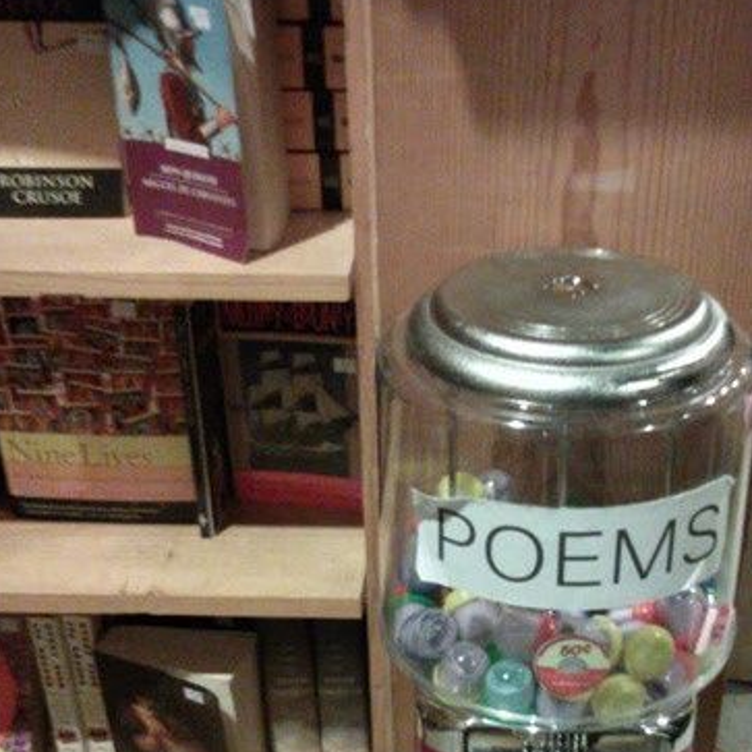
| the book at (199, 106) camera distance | 4.1 ft |
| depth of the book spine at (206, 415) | 4.7 ft |
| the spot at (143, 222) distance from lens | 4.3 ft |
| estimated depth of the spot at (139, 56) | 4.2 ft |
